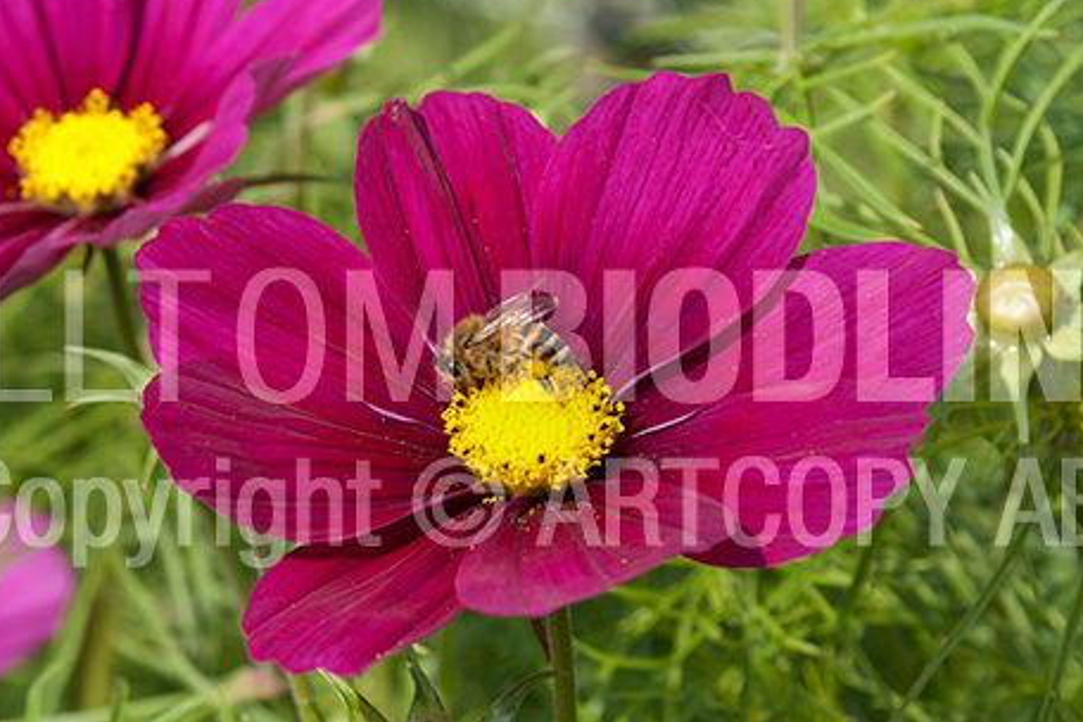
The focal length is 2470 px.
From this vantage point, how far off is the pink cosmos flower at (516, 438)? Tell me briefly.
Answer: About 9.2 in.
Depth estimate for the yellow disc floret at (533, 428), please. Tell me briefly.
Answer: About 9.2 in from the camera.
What is the depth value of the magenta petal at (832, 423)? Tell me briefly.
Answer: Maybe 8.5 in.
The magenta petal at (832, 423) is how far from the yellow disc floret at (533, 428)? Answer in a sentence.
Answer: My estimate is 1.3 in.
Give me the width of the yellow disc floret at (533, 428), please. Tell me briefly.
Answer: 0.6 in
Along whichever side is longest, how long is the pink cosmos flower at (516, 438)? Answer in a sentence.
Answer: It comes to about 3.0 in.
How big is the magenta petal at (832, 423) along its longest side? Answer in a sentence.
Answer: I'd guess 1.4 in.
